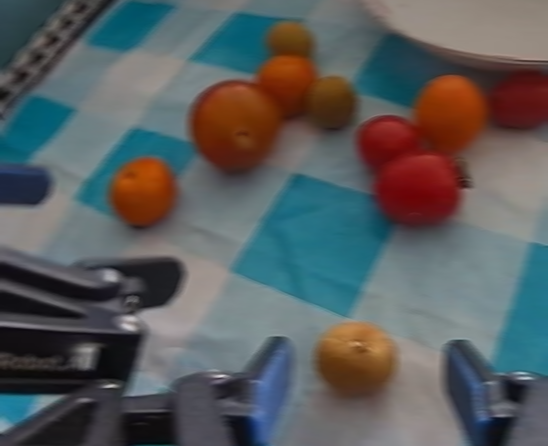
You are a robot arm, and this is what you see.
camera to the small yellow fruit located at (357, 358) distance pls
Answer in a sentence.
The scene depth at the small yellow fruit located at (357, 358) is 6.4 inches.
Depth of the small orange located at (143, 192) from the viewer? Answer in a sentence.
The distance between the lens and the small orange located at (143, 192) is 9.1 inches.
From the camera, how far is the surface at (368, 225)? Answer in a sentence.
The distance from the camera to the surface at (368, 225) is 8.4 inches.
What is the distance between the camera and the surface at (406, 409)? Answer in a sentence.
The distance between the lens and the surface at (406, 409) is 6.5 inches.
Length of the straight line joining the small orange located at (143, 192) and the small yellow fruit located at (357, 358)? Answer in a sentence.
The actual distance between the small orange located at (143, 192) and the small yellow fruit located at (357, 358) is close to 4.9 inches.
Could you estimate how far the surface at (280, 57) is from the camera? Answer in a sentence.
The surface at (280, 57) sits 10.0 inches from the camera.
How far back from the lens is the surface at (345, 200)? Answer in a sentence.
The surface at (345, 200) appears at a camera distance of 8.8 inches.
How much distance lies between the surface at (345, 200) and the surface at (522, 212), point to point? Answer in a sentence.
The estimated distance from the surface at (522, 212) to the surface at (345, 200) is 3.1 inches.
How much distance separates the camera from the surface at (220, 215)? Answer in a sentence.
The range from the camera to the surface at (220, 215) is 9.3 inches.
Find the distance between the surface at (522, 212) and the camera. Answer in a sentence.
The surface at (522, 212) lies at roughly 7.7 inches from the camera.
